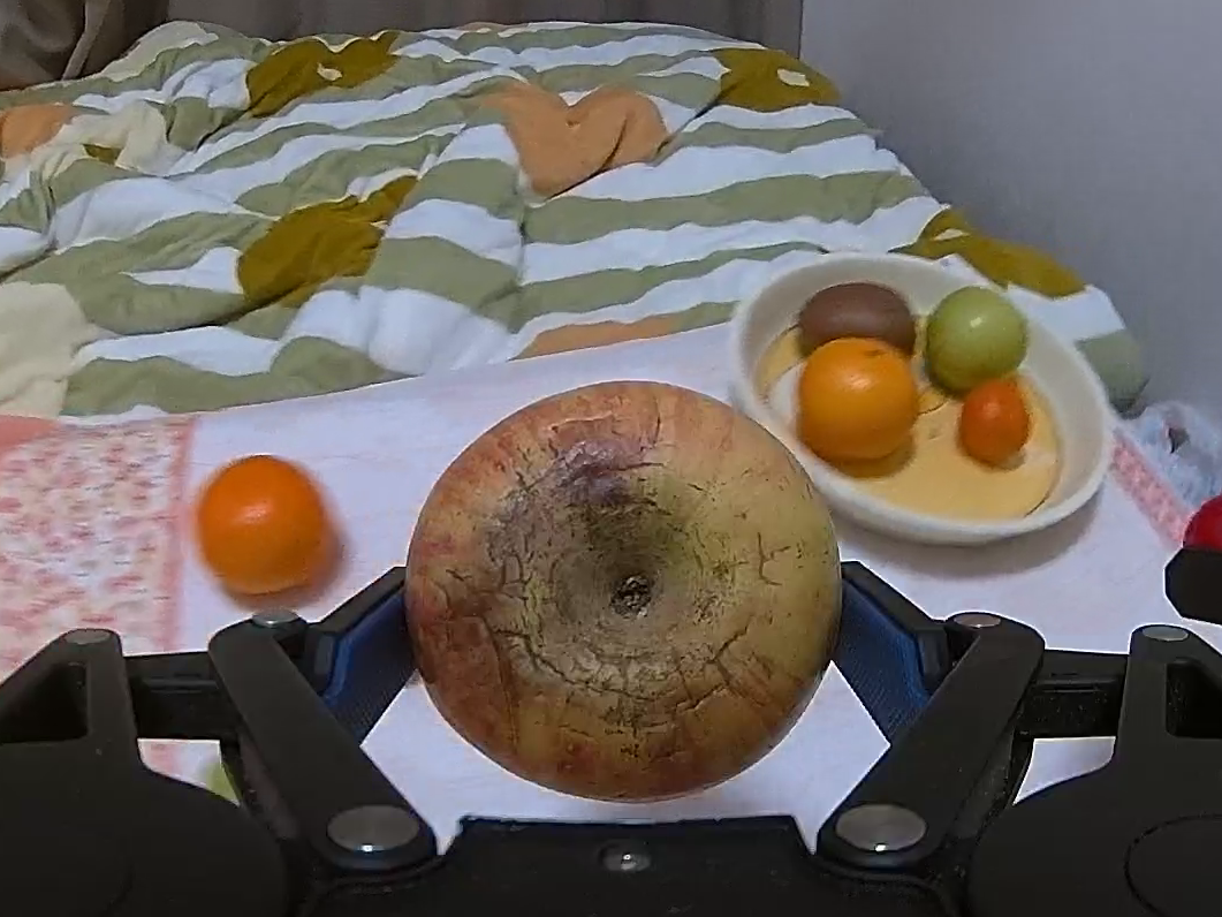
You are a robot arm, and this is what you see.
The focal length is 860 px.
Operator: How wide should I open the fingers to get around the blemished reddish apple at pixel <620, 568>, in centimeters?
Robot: Best guess: 6.5 centimeters.
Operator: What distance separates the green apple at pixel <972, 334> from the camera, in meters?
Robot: The camera is 0.405 meters from the green apple at pixel <972, 334>.
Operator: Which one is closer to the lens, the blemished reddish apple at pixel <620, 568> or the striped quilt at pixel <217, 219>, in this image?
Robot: the blemished reddish apple
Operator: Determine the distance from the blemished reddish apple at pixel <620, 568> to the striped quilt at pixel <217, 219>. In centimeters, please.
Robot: Roughly 81.4 centimeters.
